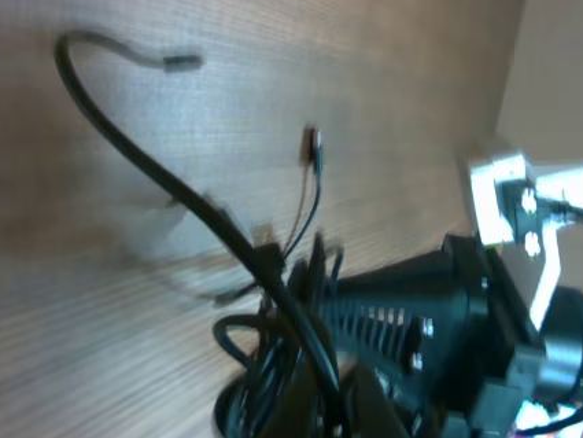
From where the camera sits, does point [50, 147] lie nearer than point [95, 291]?
Yes
How far off is point [95, 291] from point [243, 114]?
Roughly 12.7 cm
At what distance from the camera does point [243, 114] appear?
Roughly 27.3 cm
Estimate depth: point [298, 103].
Roughly 31.2 cm
